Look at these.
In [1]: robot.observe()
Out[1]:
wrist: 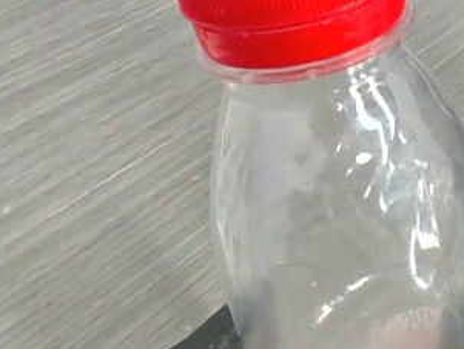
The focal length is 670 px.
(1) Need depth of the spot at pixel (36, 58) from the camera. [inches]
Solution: 14.2 inches.
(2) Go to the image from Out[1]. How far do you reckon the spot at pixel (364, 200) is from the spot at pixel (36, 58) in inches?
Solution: 11.7 inches.
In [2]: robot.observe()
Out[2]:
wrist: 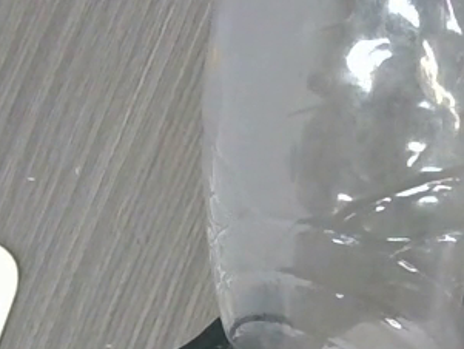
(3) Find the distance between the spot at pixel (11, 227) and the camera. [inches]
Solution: 12.6 inches.
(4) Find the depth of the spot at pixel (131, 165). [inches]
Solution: 11.7 inches.
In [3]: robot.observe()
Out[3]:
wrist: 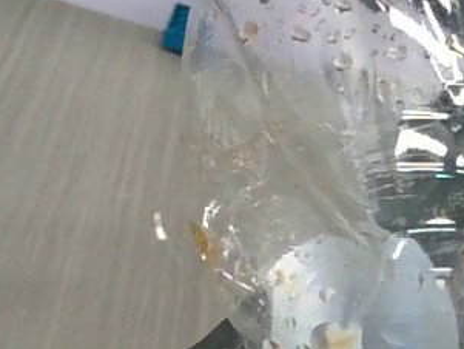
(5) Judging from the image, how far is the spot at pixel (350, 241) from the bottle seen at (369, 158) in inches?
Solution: 0.4 inches.
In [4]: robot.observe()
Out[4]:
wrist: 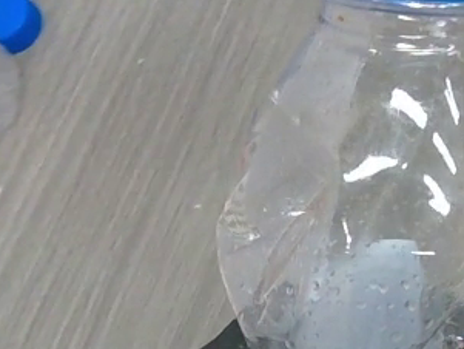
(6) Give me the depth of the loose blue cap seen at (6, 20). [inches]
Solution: 13.5 inches.
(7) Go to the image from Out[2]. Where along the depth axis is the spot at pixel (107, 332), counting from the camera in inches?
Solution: 11.3 inches.
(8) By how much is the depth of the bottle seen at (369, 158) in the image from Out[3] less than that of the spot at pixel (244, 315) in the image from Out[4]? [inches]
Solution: 0.8 inches.
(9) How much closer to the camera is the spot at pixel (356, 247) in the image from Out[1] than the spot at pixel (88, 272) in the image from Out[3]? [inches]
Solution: 13.6 inches.
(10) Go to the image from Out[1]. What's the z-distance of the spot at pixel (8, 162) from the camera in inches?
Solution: 13.1 inches.
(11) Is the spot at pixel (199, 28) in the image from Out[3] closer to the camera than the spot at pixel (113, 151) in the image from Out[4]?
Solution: Yes.
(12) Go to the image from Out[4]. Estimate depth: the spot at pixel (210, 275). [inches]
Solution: 11.4 inches.
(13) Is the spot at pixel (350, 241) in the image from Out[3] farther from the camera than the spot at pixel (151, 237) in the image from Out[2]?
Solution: No.
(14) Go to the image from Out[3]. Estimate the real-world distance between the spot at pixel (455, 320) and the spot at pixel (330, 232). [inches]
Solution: 0.7 inches.
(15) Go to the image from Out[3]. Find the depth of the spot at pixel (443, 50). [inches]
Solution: 3.1 inches.
